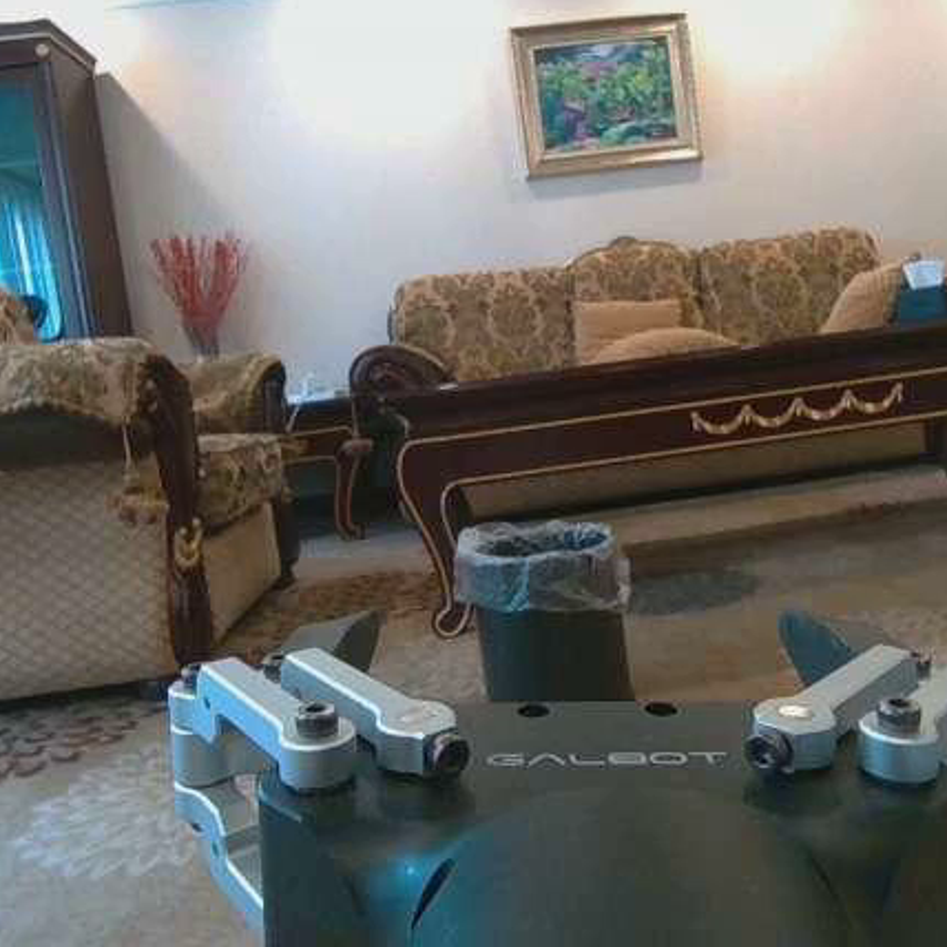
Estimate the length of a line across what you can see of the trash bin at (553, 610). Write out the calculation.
True span ≈ 21.4 cm
Edge pixels: (477, 612), (625, 610)
Span in pixels = √((625 - 477)² + (612 - 610)²) = 148 px
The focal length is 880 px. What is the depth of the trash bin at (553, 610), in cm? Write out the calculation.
Distance = focal length × true span / span in pixels = 880 × 21.4 / 148 = 127.2 cm
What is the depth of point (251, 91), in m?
3.812
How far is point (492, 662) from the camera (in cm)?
125.5
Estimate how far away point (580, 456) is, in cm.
180.0
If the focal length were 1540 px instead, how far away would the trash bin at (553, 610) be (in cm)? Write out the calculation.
Distance = focal length × true span / span in pixels = 1540 × 21.4 / 148 = 222.7 cm
